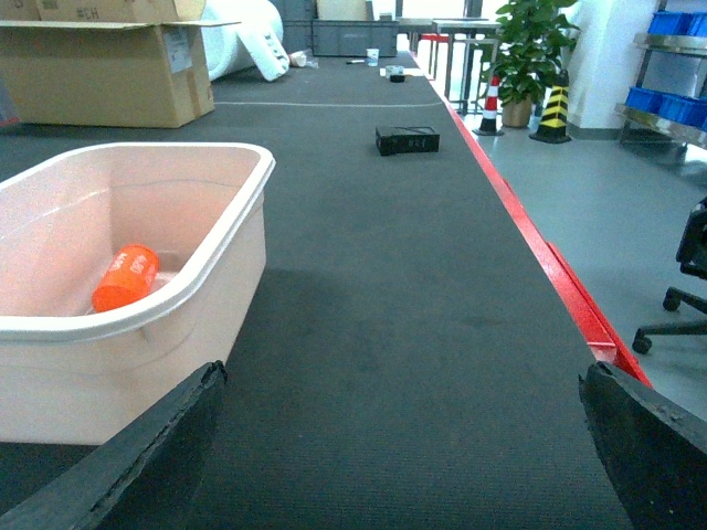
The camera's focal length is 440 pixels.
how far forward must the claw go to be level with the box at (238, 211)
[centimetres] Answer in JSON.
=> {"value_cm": 25.0}
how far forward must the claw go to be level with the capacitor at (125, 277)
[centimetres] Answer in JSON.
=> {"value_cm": 31.2}
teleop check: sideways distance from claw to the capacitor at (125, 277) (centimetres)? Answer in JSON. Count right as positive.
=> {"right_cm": -25.7}
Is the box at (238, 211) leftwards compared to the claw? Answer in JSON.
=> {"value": true}
